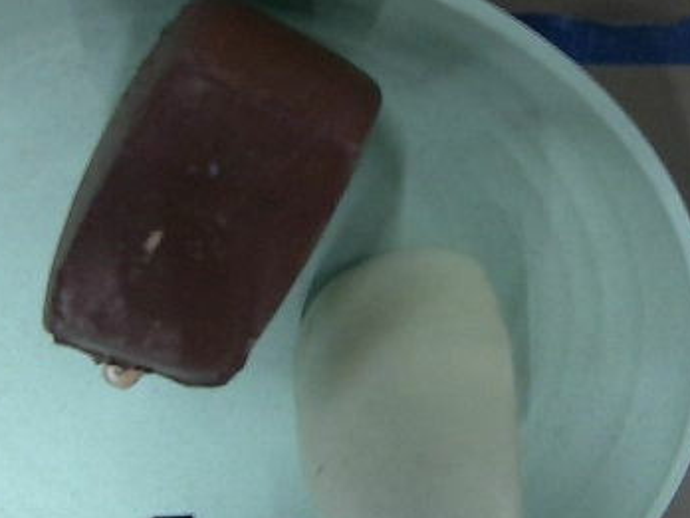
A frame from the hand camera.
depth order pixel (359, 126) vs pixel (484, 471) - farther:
pixel (484, 471)
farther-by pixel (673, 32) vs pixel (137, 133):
40 mm
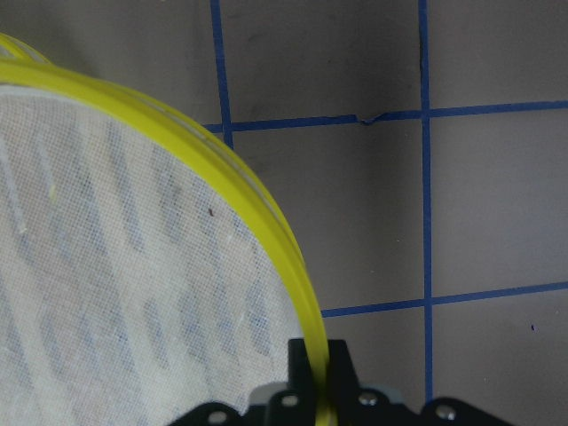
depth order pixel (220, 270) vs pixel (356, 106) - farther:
pixel (356, 106)
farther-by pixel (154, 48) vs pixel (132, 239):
281 mm
